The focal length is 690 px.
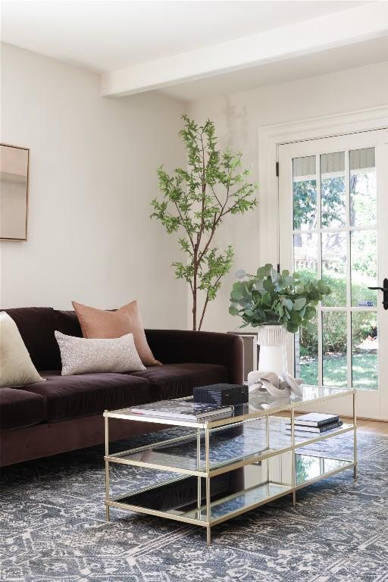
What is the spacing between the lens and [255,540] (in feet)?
7.87

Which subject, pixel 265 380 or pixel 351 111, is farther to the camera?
pixel 351 111

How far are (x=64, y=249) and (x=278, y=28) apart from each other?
2031 mm

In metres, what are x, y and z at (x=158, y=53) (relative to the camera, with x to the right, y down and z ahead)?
(-0.24, -1.60, 4.63)

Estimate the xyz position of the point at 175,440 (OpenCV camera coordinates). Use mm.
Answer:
(-79, 634, 2906)

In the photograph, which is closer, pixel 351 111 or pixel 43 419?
pixel 43 419

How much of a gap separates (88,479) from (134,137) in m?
2.99

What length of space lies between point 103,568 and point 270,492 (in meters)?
0.81

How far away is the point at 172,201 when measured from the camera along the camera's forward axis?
5.57 m

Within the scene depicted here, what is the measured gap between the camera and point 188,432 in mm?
4152

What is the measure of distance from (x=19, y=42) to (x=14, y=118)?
479 millimetres

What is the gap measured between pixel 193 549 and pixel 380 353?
2.97 meters

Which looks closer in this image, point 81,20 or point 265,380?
point 265,380

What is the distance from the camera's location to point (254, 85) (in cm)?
546

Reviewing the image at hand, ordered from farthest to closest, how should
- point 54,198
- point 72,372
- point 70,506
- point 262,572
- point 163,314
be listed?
1. point 163,314
2. point 54,198
3. point 72,372
4. point 70,506
5. point 262,572

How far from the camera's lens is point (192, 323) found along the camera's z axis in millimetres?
5793

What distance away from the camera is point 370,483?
3160mm

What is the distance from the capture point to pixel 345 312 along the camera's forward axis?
512 cm

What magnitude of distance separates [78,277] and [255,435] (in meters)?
2.27

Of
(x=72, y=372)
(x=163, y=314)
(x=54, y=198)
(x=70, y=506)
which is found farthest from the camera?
(x=163, y=314)

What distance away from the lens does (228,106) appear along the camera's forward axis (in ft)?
18.7

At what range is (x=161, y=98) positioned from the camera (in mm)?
5676

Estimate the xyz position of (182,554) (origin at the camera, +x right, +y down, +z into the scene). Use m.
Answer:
(-0.04, 0.87, 2.28)
